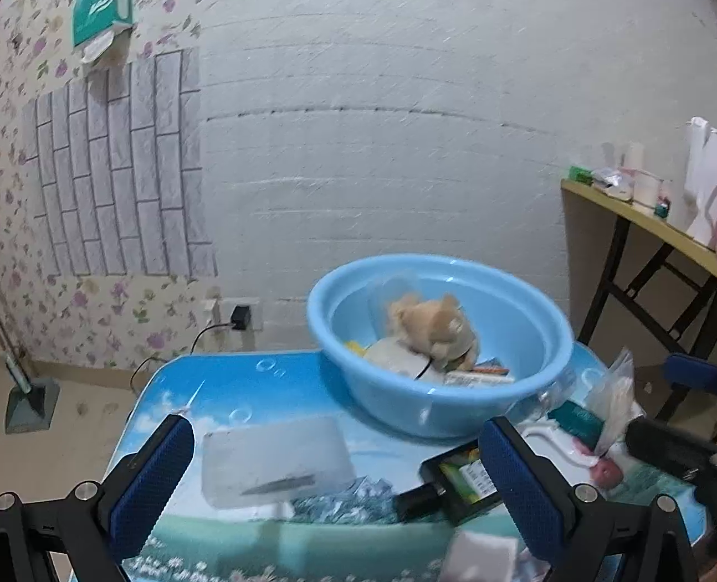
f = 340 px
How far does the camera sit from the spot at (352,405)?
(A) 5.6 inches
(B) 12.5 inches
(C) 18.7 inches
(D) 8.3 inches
B
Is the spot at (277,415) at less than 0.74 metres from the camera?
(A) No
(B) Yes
B
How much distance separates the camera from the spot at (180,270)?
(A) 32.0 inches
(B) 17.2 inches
A
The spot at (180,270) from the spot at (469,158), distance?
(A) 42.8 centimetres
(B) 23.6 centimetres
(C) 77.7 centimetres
C
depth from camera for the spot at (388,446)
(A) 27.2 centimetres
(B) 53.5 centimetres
A
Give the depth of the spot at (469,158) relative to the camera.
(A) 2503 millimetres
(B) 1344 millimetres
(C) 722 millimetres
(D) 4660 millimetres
C
